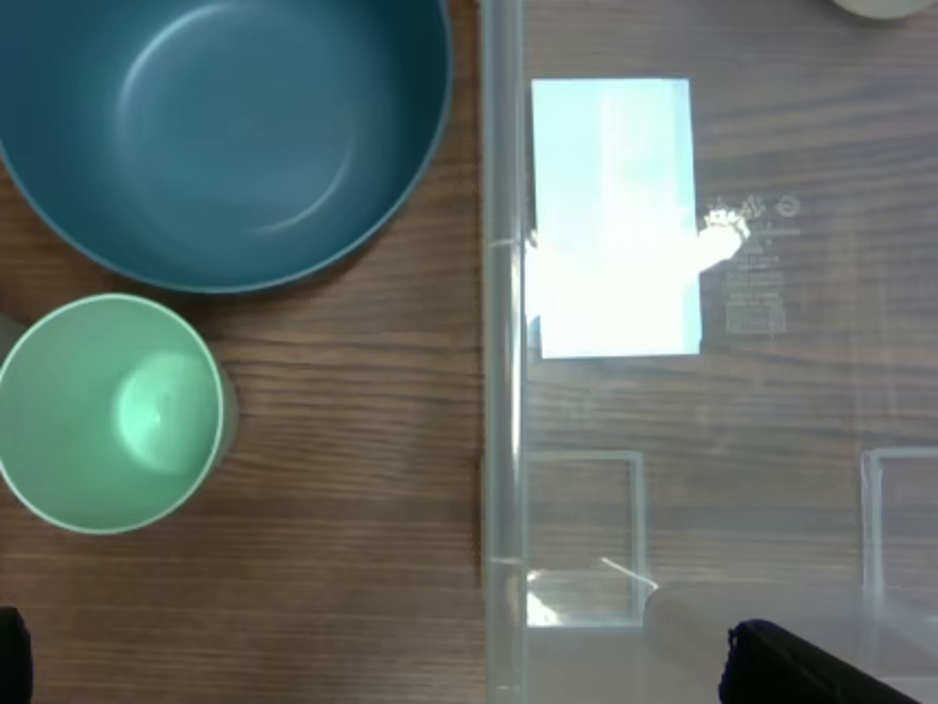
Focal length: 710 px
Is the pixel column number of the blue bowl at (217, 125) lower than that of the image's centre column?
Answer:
Yes.
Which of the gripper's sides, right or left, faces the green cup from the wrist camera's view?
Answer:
Left.
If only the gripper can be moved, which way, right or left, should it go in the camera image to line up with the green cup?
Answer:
Left.
